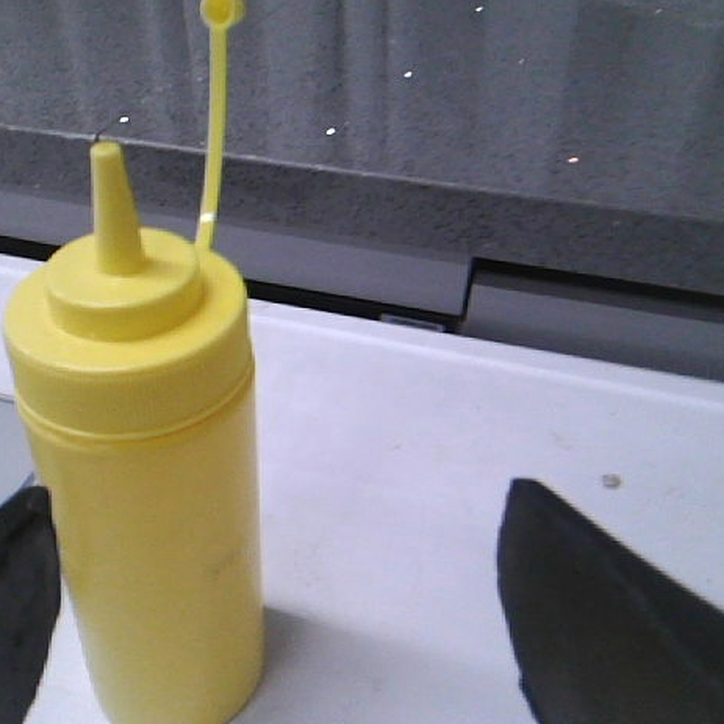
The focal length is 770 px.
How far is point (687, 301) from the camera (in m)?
0.410
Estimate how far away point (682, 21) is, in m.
0.641
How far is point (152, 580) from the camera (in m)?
0.212
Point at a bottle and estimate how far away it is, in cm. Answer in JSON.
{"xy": [127, 333], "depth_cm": 17.7}
